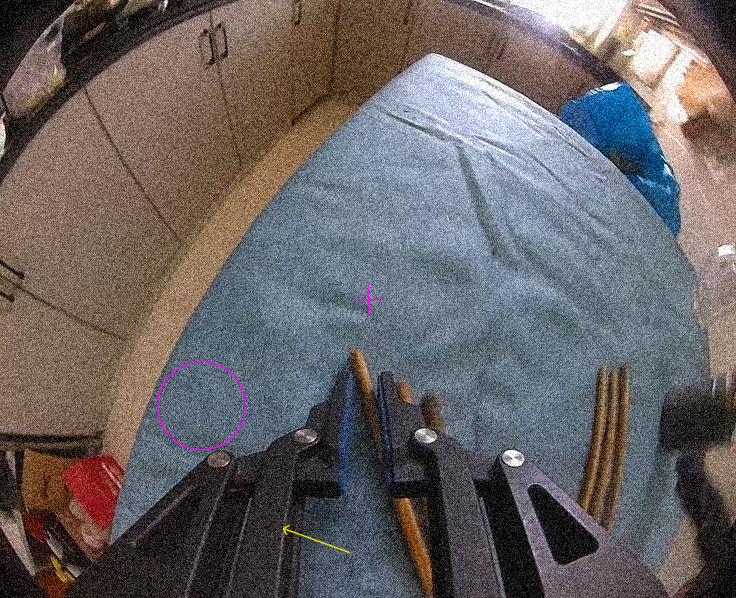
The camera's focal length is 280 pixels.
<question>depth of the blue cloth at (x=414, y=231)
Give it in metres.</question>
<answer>Roughly 0.157 m from the viewpoint.</answer>
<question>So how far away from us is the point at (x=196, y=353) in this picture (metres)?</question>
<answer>0.117 m or so.</answer>
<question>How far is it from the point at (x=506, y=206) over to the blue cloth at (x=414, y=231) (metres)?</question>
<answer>Best guess: 0.083 m.</answer>
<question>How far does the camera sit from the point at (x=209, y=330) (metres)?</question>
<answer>The depth is 0.122 m.</answer>
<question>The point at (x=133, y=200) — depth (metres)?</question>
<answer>0.525 m, roughly.</answer>
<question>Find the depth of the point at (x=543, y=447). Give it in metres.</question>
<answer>That's 0.128 m.</answer>
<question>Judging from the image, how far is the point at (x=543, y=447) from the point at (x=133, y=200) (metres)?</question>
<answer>Approximately 0.908 m.</answer>
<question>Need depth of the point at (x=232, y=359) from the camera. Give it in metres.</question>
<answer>0.120 m from the camera.</answer>
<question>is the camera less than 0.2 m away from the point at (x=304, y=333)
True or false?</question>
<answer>true</answer>
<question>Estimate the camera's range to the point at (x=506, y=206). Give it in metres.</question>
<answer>Close to 0.179 m.</answer>
